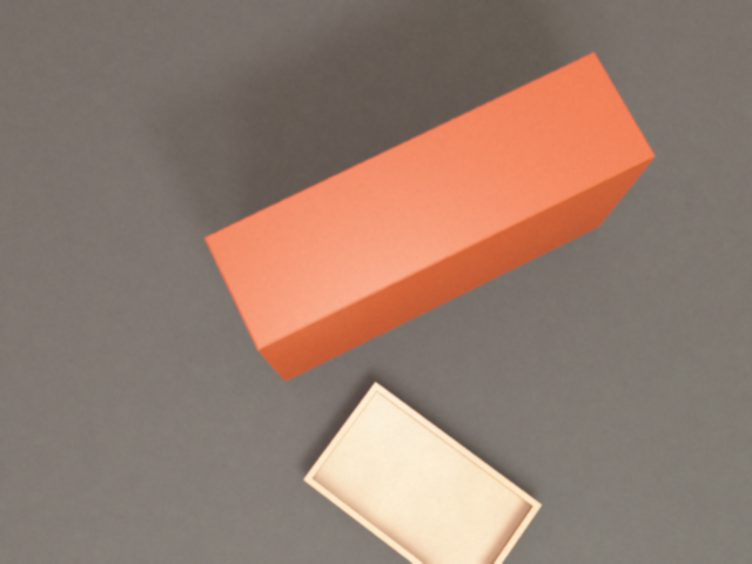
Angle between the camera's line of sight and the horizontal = 78 degrees
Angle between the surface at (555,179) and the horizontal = 0 degrees
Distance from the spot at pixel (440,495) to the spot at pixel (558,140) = 21 cm
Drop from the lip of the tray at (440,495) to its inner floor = 1 cm
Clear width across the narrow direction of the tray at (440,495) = 6 cm
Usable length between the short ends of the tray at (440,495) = 11 cm
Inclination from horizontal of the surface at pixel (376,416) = 0 degrees
